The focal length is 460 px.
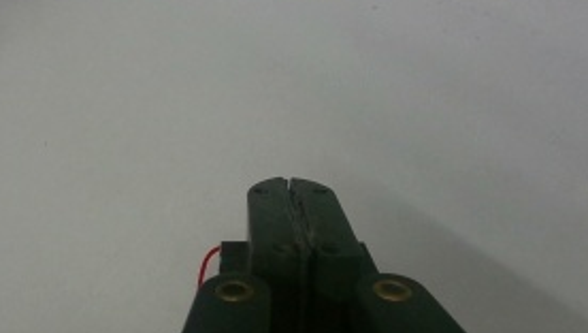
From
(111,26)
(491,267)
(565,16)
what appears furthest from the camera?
(111,26)

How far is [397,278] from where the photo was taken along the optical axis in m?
0.076

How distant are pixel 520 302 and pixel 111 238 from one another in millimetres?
134

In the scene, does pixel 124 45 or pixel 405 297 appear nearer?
pixel 405 297

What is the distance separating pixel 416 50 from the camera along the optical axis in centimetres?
16.4

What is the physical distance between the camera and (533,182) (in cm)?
14.0

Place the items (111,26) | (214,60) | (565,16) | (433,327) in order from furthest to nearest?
(111,26) > (214,60) > (565,16) > (433,327)

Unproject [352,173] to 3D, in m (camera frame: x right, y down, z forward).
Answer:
(0.019, 0.003, 0.154)

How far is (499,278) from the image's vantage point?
13.3 centimetres

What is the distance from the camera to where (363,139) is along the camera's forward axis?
0.157 meters

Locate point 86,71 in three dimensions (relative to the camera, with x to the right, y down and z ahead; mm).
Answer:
(-92, -42, 198)

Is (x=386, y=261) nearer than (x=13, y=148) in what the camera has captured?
Yes

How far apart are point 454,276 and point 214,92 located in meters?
0.106

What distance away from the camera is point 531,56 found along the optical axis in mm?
154

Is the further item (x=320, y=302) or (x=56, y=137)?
(x=56, y=137)

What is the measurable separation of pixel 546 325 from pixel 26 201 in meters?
0.187

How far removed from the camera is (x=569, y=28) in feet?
0.507

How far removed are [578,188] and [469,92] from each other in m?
0.042

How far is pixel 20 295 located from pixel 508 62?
0.191m

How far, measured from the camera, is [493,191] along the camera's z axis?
142 millimetres

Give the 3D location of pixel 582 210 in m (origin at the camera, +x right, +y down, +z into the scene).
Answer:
(0.079, 0.012, 0.135)

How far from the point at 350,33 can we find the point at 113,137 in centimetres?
10.0

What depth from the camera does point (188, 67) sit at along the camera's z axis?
0.608ft
